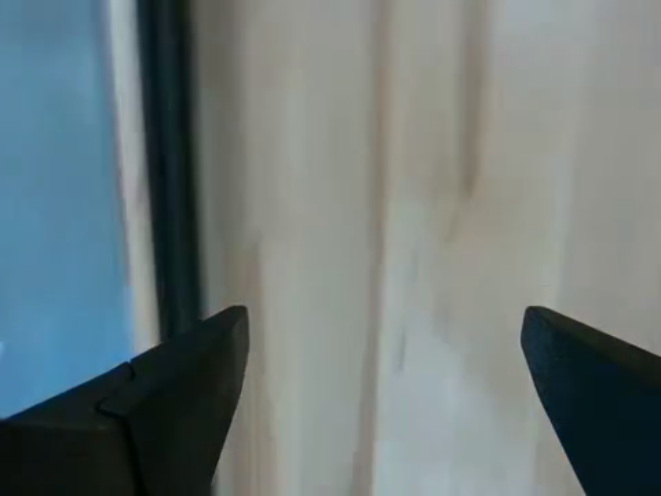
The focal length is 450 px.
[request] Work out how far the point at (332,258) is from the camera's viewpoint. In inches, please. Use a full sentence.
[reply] The point at (332,258) appears at a camera distance of 8.8 inches.
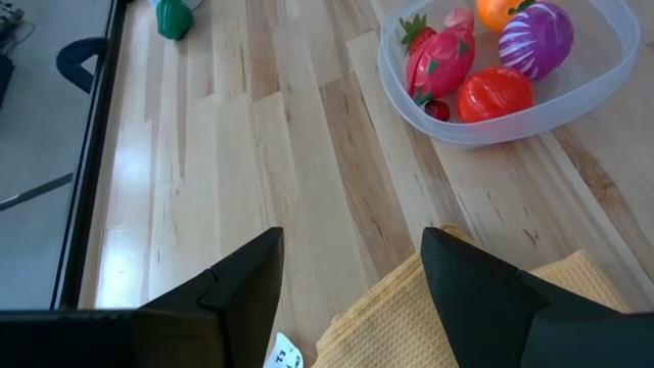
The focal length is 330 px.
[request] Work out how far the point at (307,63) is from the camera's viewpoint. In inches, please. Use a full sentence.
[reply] The point at (307,63) appears at a camera distance of 15.7 inches.
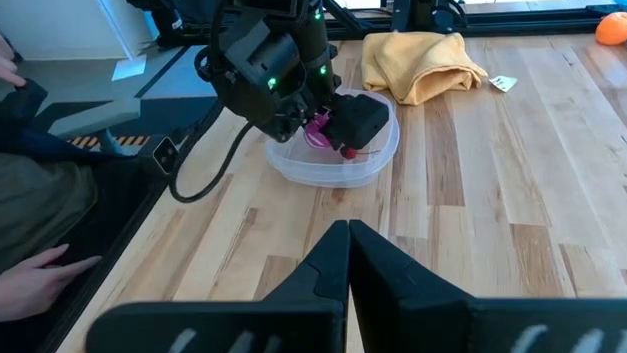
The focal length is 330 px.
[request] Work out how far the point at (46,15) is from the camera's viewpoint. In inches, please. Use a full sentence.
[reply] The point at (46,15) appears at a camera distance of 103.1 inches.
